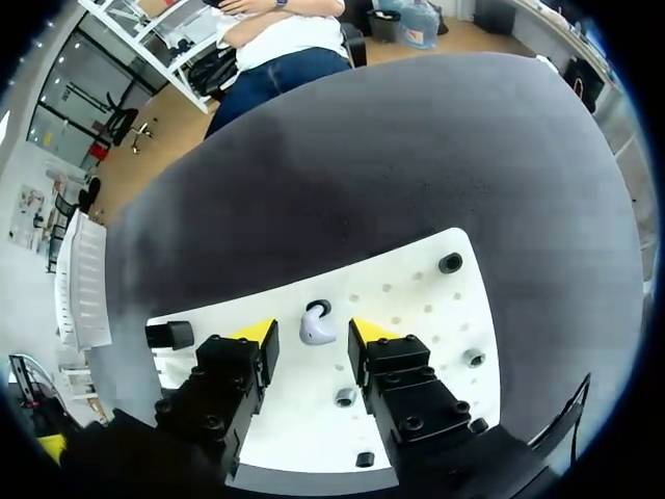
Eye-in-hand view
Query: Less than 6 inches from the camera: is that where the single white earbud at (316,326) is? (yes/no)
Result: Yes.
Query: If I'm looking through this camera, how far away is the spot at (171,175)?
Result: 8.6 inches.
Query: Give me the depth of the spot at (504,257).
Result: 4.2 inches.
